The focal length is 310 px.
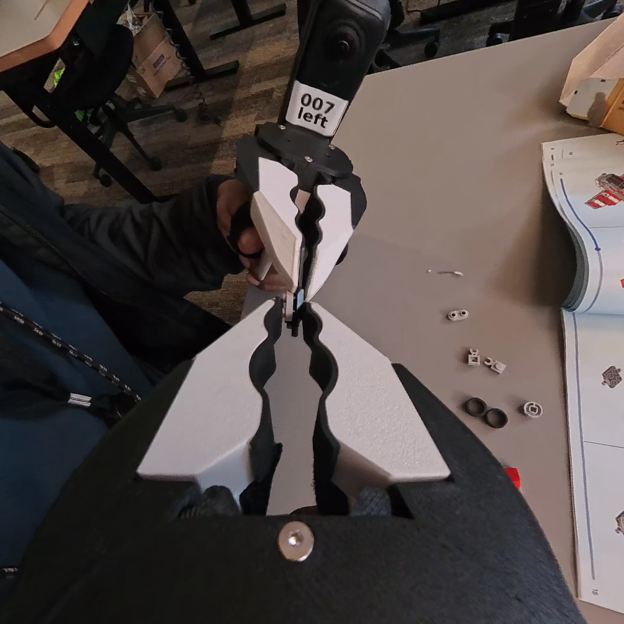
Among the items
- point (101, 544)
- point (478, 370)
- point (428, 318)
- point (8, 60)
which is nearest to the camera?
point (101, 544)

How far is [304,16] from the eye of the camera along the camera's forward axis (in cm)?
113.2

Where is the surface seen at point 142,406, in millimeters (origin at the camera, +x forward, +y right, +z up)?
(75, -44, -25)

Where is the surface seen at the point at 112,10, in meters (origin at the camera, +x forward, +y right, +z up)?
(1.155, -0.732, 1.089)

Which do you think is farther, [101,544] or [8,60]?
[8,60]

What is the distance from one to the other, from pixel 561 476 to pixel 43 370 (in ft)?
1.177

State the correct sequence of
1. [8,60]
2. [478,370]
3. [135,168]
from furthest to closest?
[135,168], [8,60], [478,370]

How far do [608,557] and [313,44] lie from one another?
14.28 inches

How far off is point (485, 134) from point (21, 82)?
156.4cm

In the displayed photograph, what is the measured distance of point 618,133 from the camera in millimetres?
303

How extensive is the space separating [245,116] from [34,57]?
3.331ft

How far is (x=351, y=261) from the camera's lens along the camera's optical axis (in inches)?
12.91

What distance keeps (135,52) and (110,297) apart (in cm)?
249.8

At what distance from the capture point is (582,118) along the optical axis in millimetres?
316

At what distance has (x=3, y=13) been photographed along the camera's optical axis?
1.194 m

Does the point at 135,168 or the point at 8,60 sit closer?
the point at 8,60

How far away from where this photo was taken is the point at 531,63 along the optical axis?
1.200ft

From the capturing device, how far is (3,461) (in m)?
0.165

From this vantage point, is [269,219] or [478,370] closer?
[269,219]

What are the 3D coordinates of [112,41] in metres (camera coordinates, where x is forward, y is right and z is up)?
(1.589, -1.010, 1.348)

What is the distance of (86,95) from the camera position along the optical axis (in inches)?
59.96

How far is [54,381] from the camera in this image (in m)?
0.197

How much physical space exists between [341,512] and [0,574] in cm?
21.0
